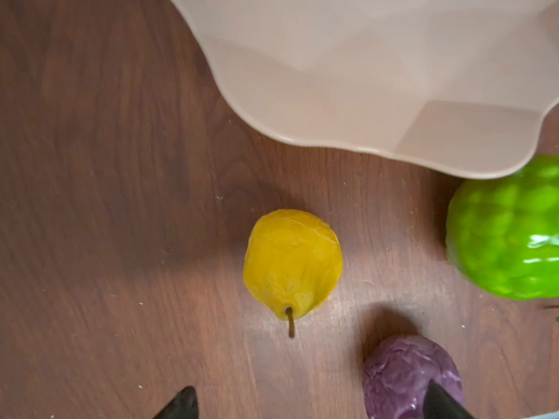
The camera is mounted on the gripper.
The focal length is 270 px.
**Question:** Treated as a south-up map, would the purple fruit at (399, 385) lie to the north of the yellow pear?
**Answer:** yes

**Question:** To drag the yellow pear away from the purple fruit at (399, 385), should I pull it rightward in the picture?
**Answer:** no

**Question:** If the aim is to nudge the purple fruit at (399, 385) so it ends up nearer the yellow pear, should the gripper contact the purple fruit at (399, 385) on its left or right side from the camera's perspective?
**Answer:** right

